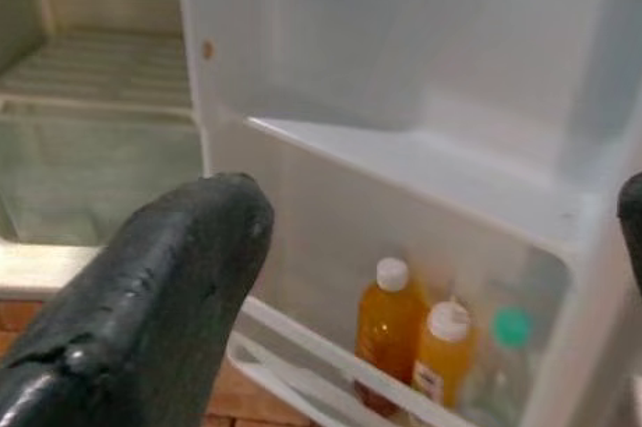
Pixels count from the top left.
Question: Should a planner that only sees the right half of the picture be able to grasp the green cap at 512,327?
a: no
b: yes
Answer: b

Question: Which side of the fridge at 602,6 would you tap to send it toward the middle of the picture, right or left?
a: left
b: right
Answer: b

